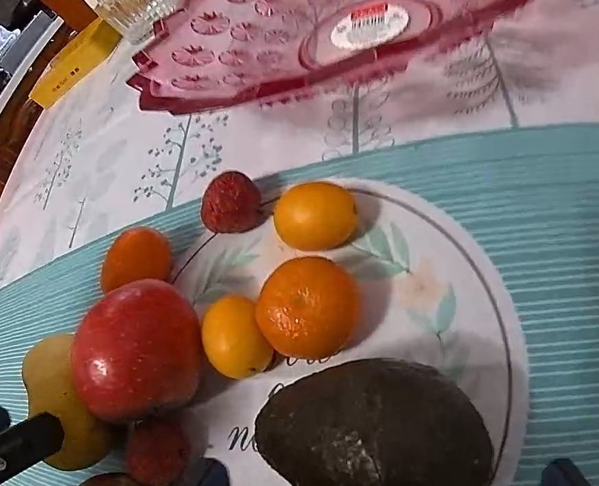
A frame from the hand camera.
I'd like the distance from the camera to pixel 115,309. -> Around 16.3 centimetres.
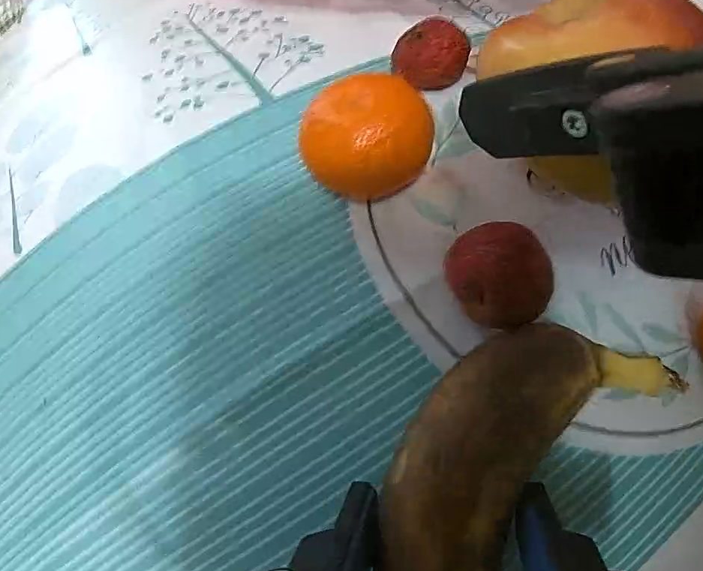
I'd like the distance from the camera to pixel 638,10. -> Around 7.2 centimetres.
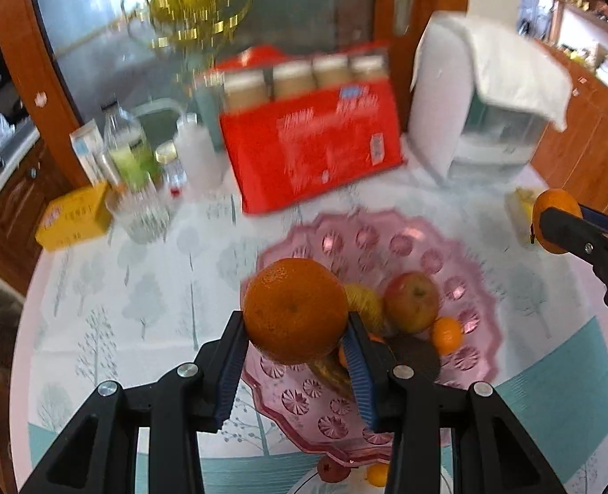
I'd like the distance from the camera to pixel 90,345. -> Around 28.8 centimetres.
